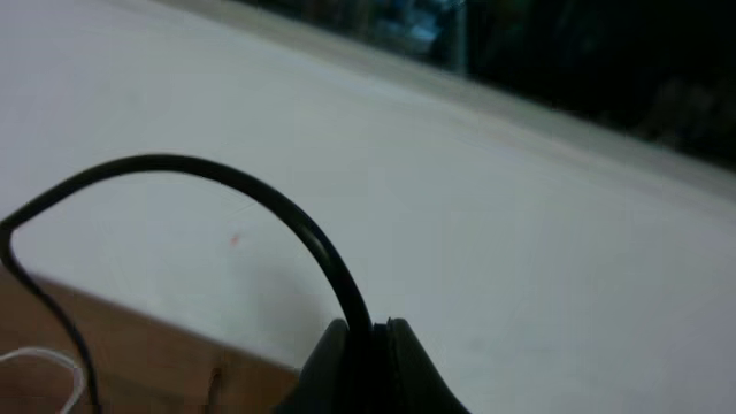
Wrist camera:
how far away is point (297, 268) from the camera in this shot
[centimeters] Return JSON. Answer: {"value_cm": 40.4}
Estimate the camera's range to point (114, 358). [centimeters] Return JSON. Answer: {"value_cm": 41.2}
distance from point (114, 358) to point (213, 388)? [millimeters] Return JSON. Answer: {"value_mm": 115}
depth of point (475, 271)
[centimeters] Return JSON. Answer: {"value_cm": 36.4}
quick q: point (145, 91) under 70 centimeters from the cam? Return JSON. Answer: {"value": true}
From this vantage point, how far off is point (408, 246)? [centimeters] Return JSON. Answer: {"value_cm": 36.5}
